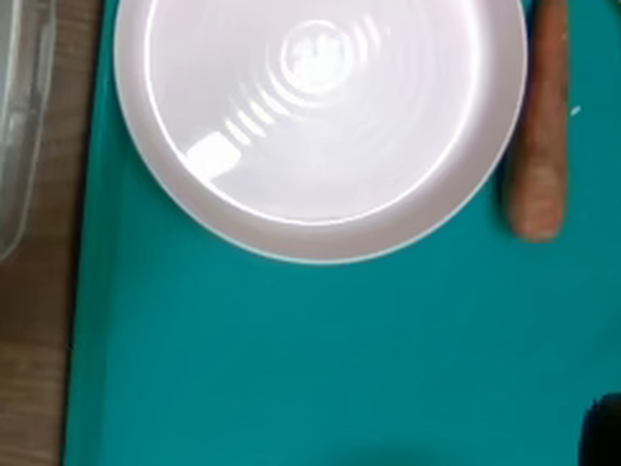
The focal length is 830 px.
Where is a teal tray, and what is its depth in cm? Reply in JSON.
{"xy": [325, 411], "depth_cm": 38.6}
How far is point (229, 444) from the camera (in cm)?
38.1
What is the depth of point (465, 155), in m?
0.384
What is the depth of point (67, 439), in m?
0.364
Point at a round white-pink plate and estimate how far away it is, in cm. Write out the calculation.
Pixel: (320, 31)
Endpoints: (115, 51), (525, 51)
Span in pixels = 525 - 115 = 410 px
True span ≈ 18.8 cm
Distance = focal length * true span / span in pixels = 830 * 18.8 / 410 = 38.1 cm
